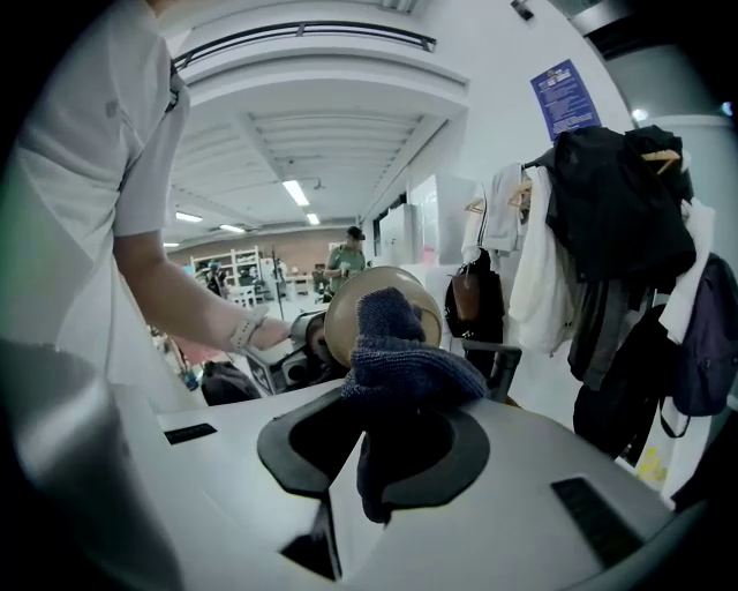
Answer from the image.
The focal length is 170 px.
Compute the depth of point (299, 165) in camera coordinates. 2.14 m from the camera.
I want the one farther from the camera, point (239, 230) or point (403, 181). Point (239, 230) lies farther out.
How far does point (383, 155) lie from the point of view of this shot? Roughly 2.17 m.
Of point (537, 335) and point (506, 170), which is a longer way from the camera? I'd go with point (506, 170).
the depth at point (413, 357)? Maybe 0.08 m.
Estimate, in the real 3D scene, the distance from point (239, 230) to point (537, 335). 5.55 m or so.
